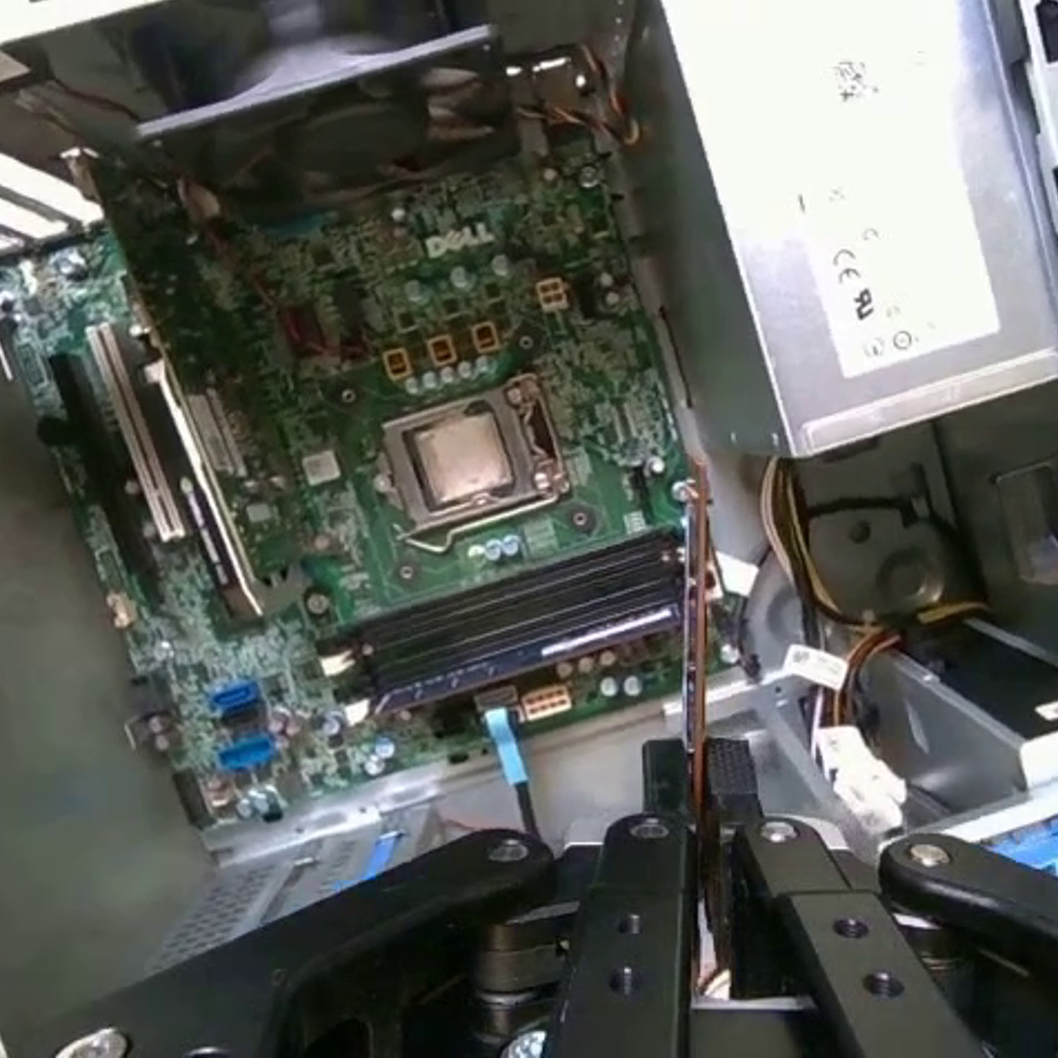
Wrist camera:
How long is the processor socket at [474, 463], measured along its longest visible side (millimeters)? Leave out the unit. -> 70
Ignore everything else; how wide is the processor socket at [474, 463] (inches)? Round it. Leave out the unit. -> 2
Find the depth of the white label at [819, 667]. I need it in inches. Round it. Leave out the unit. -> 14
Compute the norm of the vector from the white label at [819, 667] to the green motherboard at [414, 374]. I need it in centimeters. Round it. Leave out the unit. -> 20
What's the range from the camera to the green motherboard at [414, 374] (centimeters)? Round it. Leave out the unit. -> 35
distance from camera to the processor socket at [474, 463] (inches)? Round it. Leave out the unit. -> 14
